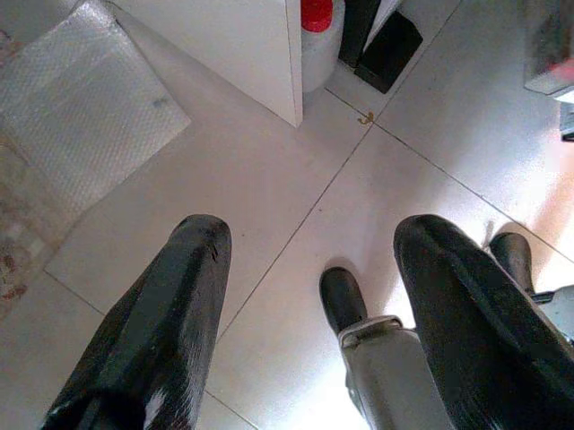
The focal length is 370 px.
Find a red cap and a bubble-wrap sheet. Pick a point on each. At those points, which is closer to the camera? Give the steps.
Red cap: at (316, 22), depth ≈ 41.1 cm
Bubble-wrap sheet: at (88, 112), depth ≈ 65.2 cm
Comparison: 41.1 < 65.2
Closer to the camera: red cap
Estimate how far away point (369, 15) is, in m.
0.469
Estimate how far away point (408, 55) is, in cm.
62.9
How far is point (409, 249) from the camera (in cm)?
9.7
